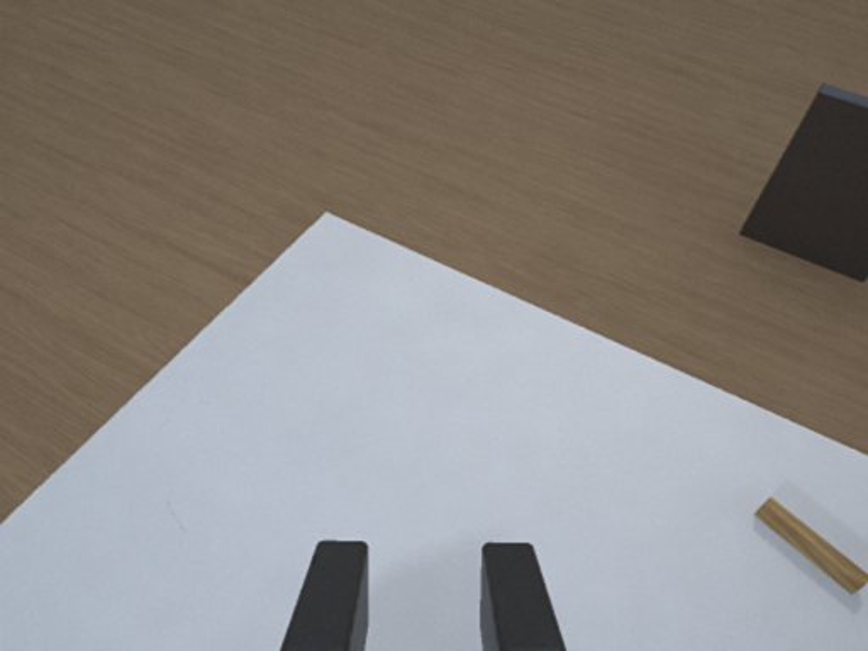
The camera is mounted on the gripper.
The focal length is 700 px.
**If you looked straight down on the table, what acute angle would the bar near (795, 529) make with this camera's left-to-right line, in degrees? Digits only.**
47

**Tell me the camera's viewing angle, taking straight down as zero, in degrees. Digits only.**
40

